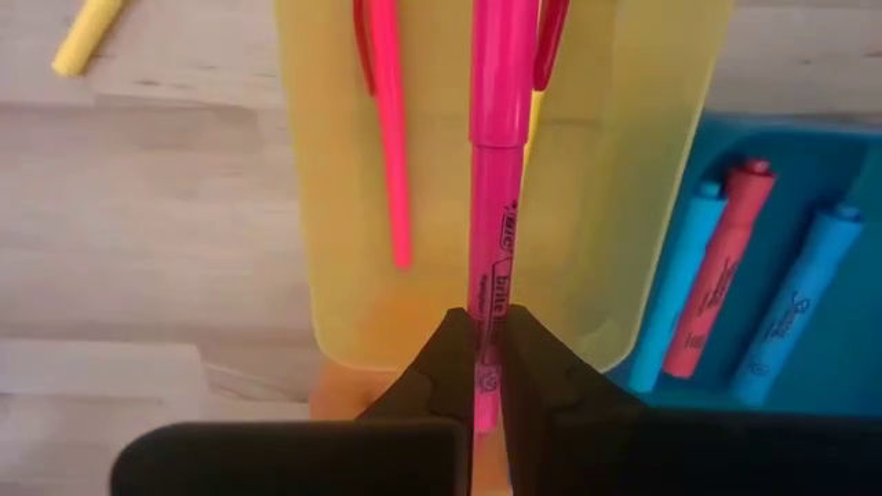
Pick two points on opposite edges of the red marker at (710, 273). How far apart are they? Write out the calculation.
Real size ~ 11.7 cm
Edge pixels: (669, 372), (759, 160)
Apparent size = sqrt((759 - 669)**2 + (372 - 160)**2) = 230 px
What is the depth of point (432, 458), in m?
0.04
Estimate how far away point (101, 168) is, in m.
0.22
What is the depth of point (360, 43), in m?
0.18
